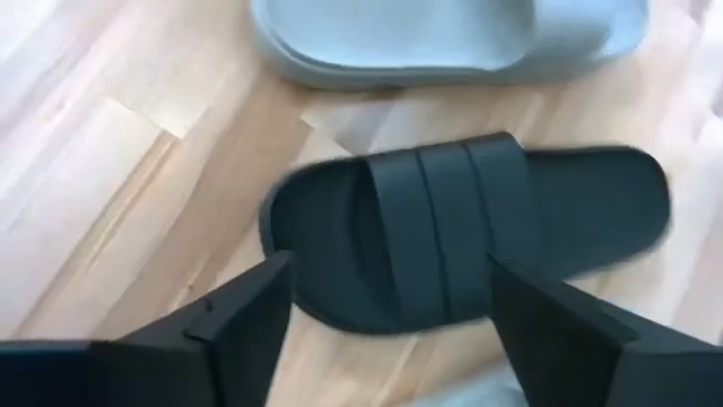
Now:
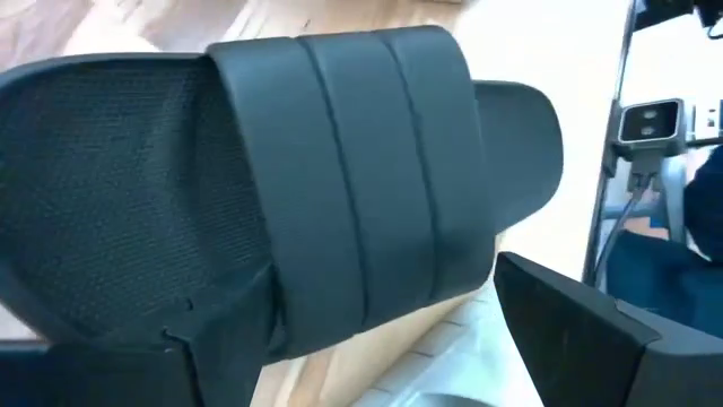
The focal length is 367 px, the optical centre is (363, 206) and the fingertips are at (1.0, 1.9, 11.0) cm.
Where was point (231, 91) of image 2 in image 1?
[375, 185]
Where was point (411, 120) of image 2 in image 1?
[480, 202]
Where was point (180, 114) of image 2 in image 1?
[349, 193]
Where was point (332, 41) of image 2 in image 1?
[433, 150]
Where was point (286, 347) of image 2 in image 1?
[398, 326]
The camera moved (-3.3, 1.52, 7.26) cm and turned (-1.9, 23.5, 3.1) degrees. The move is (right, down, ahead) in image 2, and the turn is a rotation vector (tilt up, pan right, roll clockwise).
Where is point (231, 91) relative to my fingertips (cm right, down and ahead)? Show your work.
Same point in image 1: (375, 185)
Lens distortion: small
Corrected for the turn = (375, 185) rotated by (1.9, -23.5, -3.1) degrees = (216, 174)
Disparity in y = 174 - 91 = 83 px
Pixels from centre = 174 - 206 = -32 px
Depth = (focal length * move down - pixels from centre * move ahead) / disparity = (367 * 1.52 - (-32) * 7.26) / 83 = (557.84 - (-232.32)) / 83 = 790.16 / 83 = 9.5 cm
Right of the camera = (x - centre x) * depth / focal length = (231 - 363) * 9.5 / 367 = -3.4 cm
Down from the camera = (y - centre y) * depth / focal length = (91 - 206) * 9.5 / 367 = -3.0 cm
From the fingertips = (right, down, depth) - fingertips = (-3.4, -3.0, 9.5) - (1.0, 1.9, 11.0) = (-4.4, -4.9, -1.5) cm
Between the fingers? no
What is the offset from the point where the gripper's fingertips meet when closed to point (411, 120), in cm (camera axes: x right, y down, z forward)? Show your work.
Same point in image 1: (480, 202)
Lens distortion: small
Corrected for the turn = (480, 202) rotated by (1.9, -23.5, -3.1) degrees = (325, 188)
Disparity in x = 325 - 411 = -86 px
Pixels from centre = 325 - 363 = -38 px
Depth = (focal length * move right - pixels from centre * move ahead) / disparity = (367 * (-3.3) - (-38) * 7.26) / (-86) = (-1211.1 - (-275.88)) / (-86) = -935.22 / (-86) = 10.9 cm
Right of the camera = (x - centre x) * depth / focal length = (411 - 363) * 10.9 / 367 = 1.4 cm
Down from the camera = (y - centre y) * depth / focal length = (120 - 206) * 10.9 / 367 = -2.6 cm
From the fingertips = (right, down, depth) - fingertips = (1.4, -2.6, 10.9) - (1.0, 1.9, 11.0) = (0.4, -4.5, -0.1) cm
Between the fingers? no
